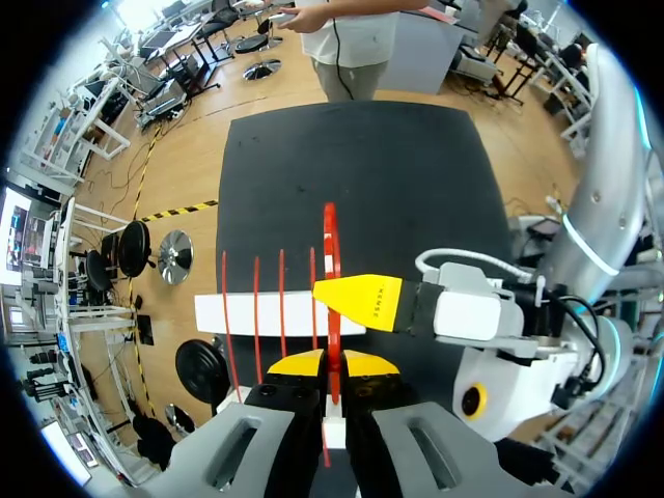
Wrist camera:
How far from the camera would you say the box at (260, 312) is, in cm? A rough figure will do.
31 cm

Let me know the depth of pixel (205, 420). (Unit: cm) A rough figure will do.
110 cm

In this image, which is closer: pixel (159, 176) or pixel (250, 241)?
Pixel (250, 241)

